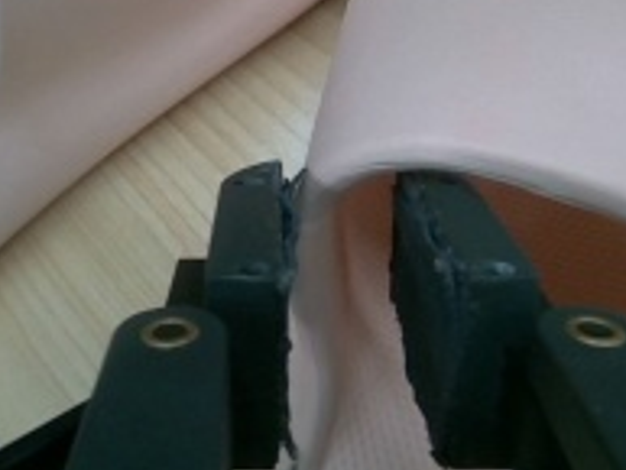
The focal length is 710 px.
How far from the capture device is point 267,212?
0.300 ft

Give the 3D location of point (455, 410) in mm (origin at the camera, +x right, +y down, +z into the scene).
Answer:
(16, 19, 80)

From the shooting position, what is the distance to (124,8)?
154mm

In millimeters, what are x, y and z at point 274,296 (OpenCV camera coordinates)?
(-4, 7, 77)

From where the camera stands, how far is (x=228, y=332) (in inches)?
3.06

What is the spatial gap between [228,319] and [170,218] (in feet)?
0.368

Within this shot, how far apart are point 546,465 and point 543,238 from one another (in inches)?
3.70

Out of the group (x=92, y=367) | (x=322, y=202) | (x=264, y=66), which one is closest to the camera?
(x=322, y=202)

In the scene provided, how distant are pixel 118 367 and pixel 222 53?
0.433ft

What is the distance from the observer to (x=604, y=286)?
152 mm

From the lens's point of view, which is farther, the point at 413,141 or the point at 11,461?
the point at 413,141

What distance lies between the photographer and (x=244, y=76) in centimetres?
19.7

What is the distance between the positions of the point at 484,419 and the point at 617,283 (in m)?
0.082

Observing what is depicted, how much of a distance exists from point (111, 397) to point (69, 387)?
0.396 feet

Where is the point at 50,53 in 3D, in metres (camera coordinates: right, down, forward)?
(-0.058, -0.040, 0.150)

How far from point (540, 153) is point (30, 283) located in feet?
0.462

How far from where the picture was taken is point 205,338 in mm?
71

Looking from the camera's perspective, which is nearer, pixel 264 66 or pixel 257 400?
pixel 257 400

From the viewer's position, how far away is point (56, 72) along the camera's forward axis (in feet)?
0.503

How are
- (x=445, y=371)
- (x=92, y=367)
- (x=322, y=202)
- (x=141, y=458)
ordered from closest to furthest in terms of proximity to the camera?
(x=141, y=458)
(x=445, y=371)
(x=322, y=202)
(x=92, y=367)

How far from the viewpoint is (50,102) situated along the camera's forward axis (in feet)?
0.520

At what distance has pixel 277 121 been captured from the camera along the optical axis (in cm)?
19.1

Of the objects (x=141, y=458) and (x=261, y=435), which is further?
(x=261, y=435)
